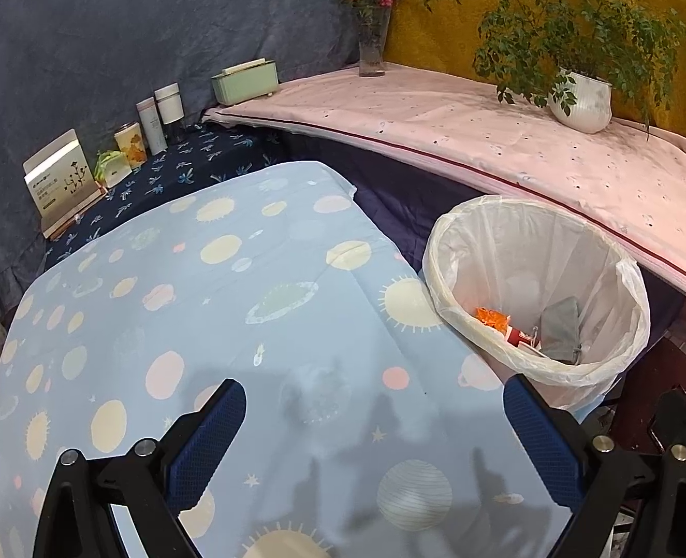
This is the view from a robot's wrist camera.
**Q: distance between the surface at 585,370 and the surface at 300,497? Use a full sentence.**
A string stretched from the surface at 585,370 to the surface at 300,497 would measure 21.9 cm.

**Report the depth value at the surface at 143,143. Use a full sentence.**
From the viewpoint of this photo, the surface at 143,143 is 81.0 cm away.

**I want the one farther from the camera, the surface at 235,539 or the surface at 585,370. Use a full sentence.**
Of the two, the surface at 235,539 and the surface at 585,370, the farther is the surface at 585,370.

